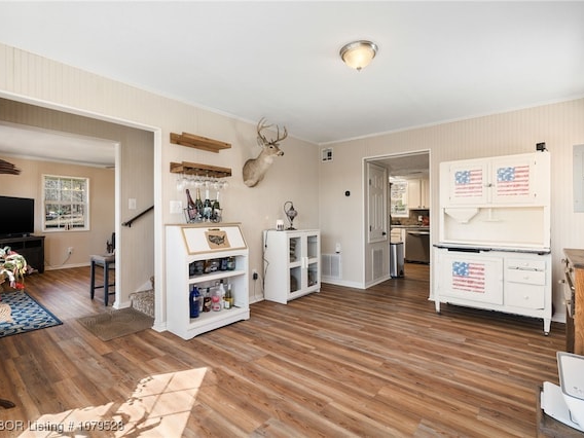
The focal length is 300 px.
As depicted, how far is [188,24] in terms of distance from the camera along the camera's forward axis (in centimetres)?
205

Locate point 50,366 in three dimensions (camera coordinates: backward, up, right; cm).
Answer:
(-243, -119, -194)

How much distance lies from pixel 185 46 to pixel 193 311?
8.09 feet

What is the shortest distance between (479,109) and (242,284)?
3.61m

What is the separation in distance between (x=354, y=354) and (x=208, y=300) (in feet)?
5.61

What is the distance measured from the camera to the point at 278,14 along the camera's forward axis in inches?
76.7

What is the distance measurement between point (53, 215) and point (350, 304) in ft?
22.3

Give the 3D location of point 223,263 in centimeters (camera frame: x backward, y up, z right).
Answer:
(-355, -53, -80)

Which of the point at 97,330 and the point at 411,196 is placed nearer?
the point at 97,330

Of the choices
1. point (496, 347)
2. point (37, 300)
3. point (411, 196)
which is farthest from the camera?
point (411, 196)

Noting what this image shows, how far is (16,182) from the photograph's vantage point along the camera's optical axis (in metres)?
6.26

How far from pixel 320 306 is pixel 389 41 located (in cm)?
306

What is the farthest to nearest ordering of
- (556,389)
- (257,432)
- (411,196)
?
(411,196), (257,432), (556,389)

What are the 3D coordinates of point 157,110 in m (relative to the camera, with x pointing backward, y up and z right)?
(-3.18, 1.14, -1.41)

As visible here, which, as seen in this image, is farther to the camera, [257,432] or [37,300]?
[37,300]

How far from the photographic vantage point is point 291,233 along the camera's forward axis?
4250 mm

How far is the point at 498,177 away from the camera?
3.41 metres

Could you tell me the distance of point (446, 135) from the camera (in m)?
4.14

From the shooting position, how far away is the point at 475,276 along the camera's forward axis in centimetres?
342

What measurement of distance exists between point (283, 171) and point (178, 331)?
2728 mm

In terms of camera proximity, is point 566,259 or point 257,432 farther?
point 566,259

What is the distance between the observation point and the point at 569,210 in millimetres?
3350

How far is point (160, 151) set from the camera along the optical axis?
3.21 metres
